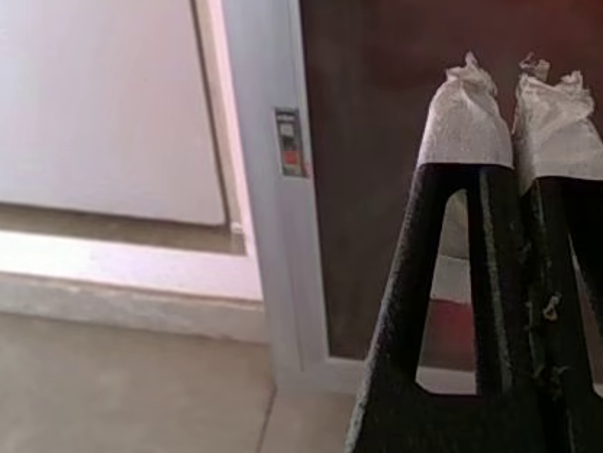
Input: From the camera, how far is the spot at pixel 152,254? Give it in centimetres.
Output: approximately 142.4 centimetres
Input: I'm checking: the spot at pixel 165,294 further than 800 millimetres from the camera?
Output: yes
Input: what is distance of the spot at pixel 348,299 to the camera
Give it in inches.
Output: approximately 43.6 inches
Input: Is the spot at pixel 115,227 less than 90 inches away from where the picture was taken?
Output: yes
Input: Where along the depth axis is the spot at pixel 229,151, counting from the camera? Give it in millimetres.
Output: approximately 1284 millimetres
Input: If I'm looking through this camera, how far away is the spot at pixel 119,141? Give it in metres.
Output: approximately 1.324 metres
